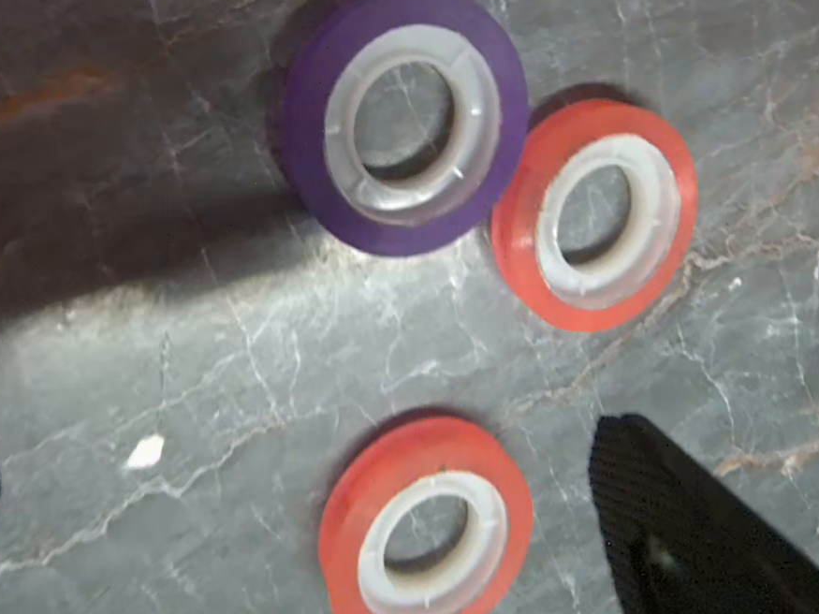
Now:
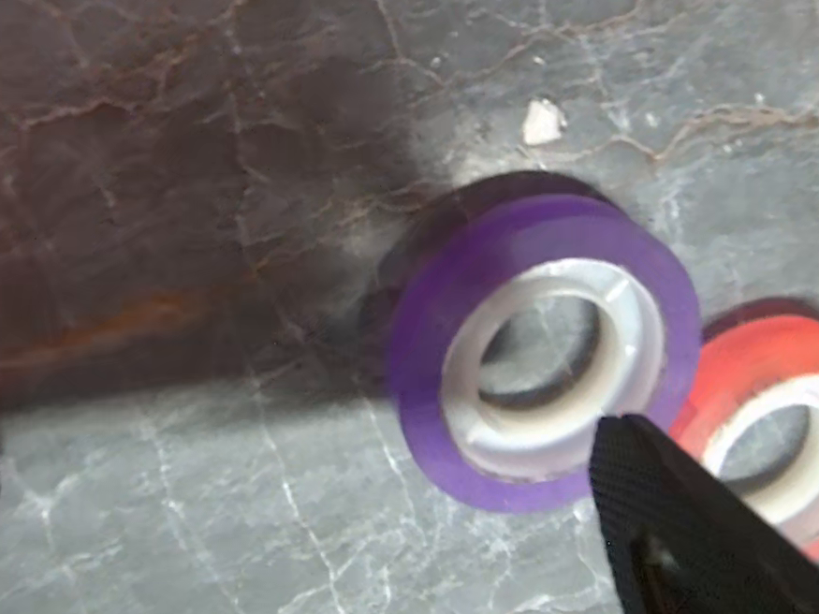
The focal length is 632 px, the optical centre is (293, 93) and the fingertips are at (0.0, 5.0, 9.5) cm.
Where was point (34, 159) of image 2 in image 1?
out of view
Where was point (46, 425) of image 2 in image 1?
out of view
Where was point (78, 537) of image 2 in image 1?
[21, 302]
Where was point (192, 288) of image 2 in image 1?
[114, 63]
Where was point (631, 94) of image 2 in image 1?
out of view
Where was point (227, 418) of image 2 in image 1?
[149, 185]
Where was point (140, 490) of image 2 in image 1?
[75, 255]
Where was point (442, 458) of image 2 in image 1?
[334, 210]
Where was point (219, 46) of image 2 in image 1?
out of view
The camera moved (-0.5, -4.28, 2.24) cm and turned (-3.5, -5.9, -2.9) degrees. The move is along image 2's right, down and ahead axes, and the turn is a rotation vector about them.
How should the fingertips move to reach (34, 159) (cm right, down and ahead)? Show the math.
In image 1: out of view, so can't triangulate
Depth ≈ 9.0 cm
Right of the camera = (x − centre x) × depth / focal length = (34 − 293) × 9.0 / 632 = -3.7 cm
Down from the camera = (y − centre y) × depth / focal length = (159 − 93) × 9.0 / 632 = 0.9 cm
Offset = (right, down, depth) − fingertips = (-3.7, 0.9, 9.0) − (0.0, 5.0, 9.5) = (-3.7, -4.1, -0.5) cm
Between the fingers? no
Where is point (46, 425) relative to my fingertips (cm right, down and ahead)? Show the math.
In image 1: out of view, so can't triangulate
Depth ≈ 10.0 cm
Right of the camera ≈ -3.9 cm
Down from the camera ≈ 4.9 cm
Offset = (right, down, depth) − fingertips = (-3.9, 4.9, 10.0) − (0.0, 5.0, 9.5) = (-3.9, -0.1, 0.5) cm
Between the fingers? maybe
